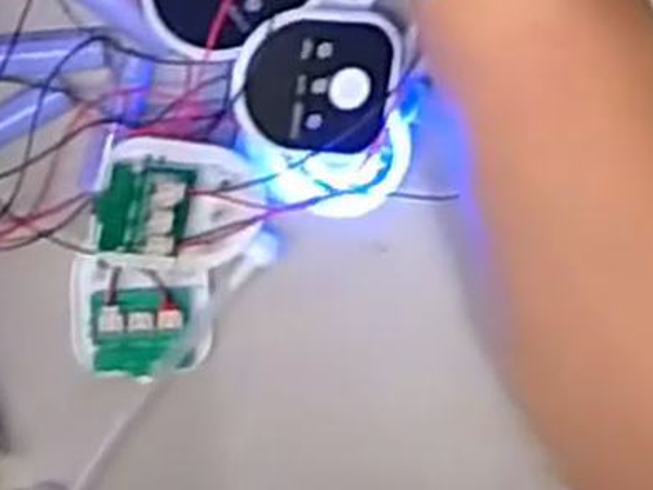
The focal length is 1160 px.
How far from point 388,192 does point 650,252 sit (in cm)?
9.5

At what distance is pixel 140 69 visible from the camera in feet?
1.284

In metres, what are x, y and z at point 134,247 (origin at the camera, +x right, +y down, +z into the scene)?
(-0.064, 0.001, 0.388)

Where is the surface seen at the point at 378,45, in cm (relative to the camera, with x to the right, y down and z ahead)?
(1.6, -6.6, 39.6)

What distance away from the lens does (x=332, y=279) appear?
427mm

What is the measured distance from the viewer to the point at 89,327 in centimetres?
40.7

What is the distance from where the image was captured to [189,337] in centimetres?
41.3

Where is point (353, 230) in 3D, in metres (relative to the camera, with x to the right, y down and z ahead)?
(0.008, -0.005, 0.424)

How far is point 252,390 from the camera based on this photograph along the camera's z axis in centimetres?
43.3

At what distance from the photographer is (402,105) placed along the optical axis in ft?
1.352

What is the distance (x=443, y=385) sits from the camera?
0.437m

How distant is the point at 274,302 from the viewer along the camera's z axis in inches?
16.79

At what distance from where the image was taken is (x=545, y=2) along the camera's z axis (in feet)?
1.047
